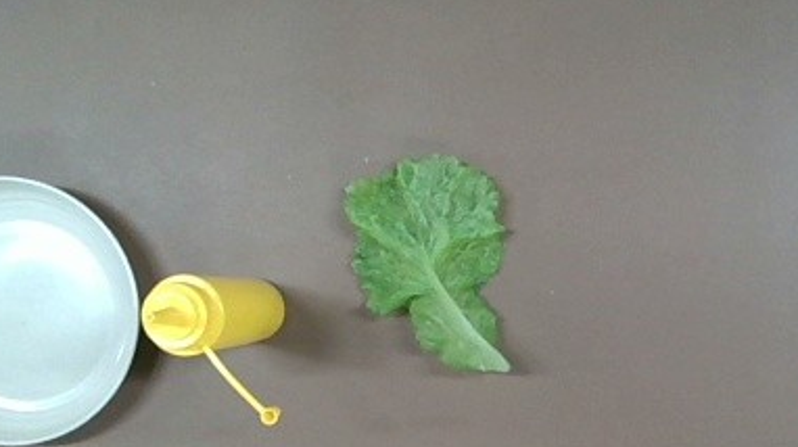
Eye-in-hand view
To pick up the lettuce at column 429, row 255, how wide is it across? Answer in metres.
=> 0.109
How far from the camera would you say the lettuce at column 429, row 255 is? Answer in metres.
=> 0.580
